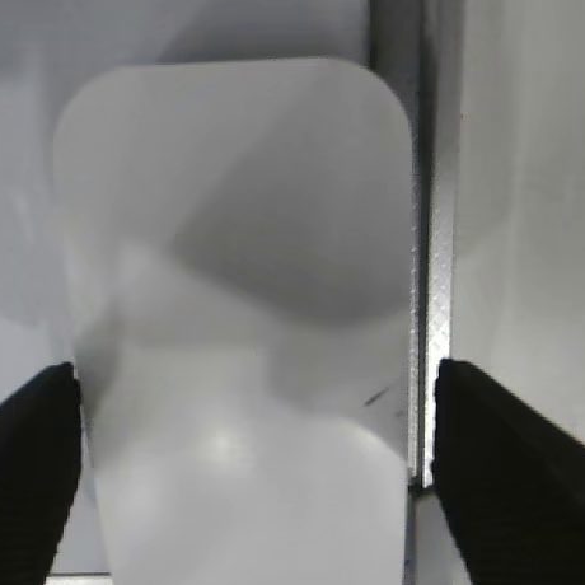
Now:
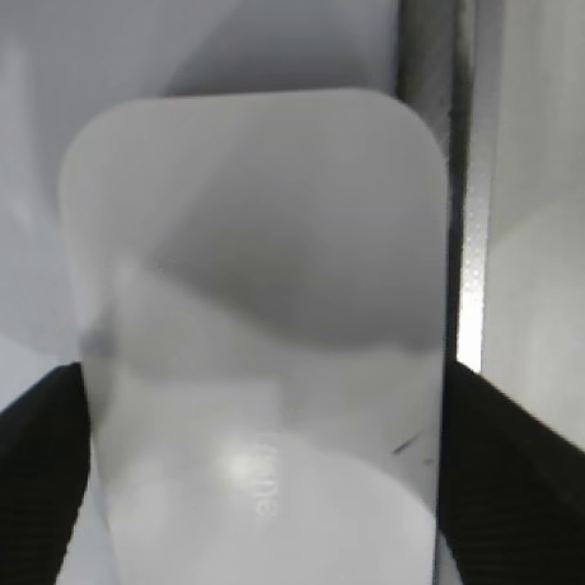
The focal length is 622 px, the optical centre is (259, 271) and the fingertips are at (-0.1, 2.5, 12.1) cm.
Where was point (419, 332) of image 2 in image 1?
[387, 293]
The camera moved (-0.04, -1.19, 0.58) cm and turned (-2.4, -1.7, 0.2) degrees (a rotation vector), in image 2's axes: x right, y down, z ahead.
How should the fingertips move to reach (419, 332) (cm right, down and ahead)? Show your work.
In image 1: (387, 293)
Lens distortion: small
Without the rotation = (387, 293) rotated by (2.4, 1.7, -0.2) degrees = (406, 267)
Disparity in y = 267 − 332 = -65 px
Pixels from centre = 267 − 271 = -4 px
Depth = (focal length × move down − pixels from centre × move ahead) ÷ disparity = (622 × (-1.19) − (-4) × 0.58) ÷ (-65) = (-740.18 − (-2.32)) ÷ (-65) = -737.86 ÷ (-65) = 11.4 cm
Right of the camera = (x − centre x) × depth ÷ focal length = (419 − 259) × 11.4 ÷ 622 = 2.9 cm
Down from the camera = (y − centre y) × depth ÷ focal length = (332 − 271) × 11.4 ÷ 622 = 1.1 cm
From the fingertips = (right, down, depth) − fingertips = (2.9, 1.1, 11.4) − (-0.1, 2.5, 12.1) = (3.0, -1.4, -0.7) cm
Would the fingertips close on that exact spot? maybe
